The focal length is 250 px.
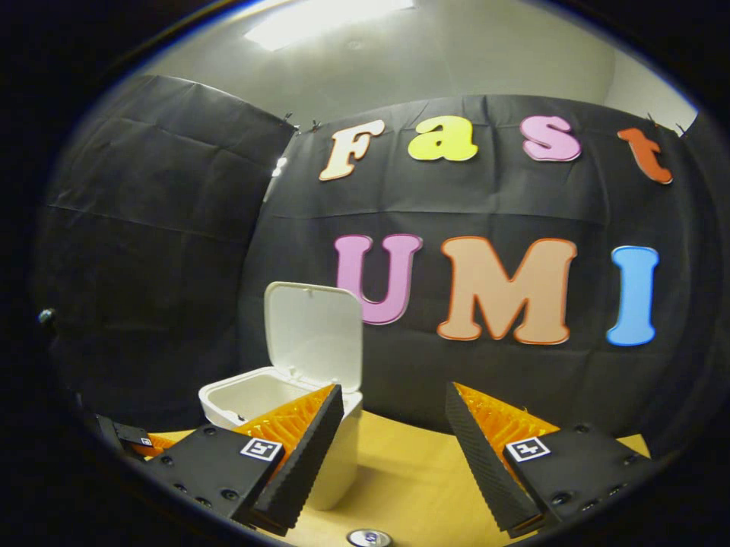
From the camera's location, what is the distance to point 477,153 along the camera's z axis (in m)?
0.659

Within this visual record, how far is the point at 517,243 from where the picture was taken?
55.5 cm

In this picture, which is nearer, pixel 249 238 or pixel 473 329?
pixel 473 329

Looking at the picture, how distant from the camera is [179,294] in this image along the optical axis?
0.852 metres

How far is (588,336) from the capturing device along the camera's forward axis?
1.339ft

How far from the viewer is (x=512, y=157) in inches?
23.47

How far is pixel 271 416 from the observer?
0.327 ft

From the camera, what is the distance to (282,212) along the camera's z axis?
3.425ft

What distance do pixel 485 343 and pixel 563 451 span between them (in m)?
0.585

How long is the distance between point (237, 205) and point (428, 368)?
1086 mm

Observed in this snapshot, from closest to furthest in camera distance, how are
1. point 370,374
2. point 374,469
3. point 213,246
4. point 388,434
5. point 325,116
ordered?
point 374,469
point 388,434
point 370,374
point 213,246
point 325,116

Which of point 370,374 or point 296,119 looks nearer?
point 370,374

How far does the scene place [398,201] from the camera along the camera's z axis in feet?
2.531

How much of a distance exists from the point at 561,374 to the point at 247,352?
3.884 ft

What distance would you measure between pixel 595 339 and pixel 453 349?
1.293 feet

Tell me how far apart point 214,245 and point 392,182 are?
0.790 meters

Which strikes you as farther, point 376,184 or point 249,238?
point 249,238

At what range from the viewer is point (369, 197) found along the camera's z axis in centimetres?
83.0

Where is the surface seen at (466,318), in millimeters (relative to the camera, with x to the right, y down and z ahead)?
(262, 129, 599)

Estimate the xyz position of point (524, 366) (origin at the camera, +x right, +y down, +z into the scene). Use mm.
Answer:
(396, 258, 491)

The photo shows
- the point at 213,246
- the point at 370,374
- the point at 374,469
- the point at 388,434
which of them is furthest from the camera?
the point at 213,246

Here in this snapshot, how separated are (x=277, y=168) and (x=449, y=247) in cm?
103.2

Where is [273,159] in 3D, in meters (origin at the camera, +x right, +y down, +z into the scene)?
(-0.494, -0.692, 1.134)
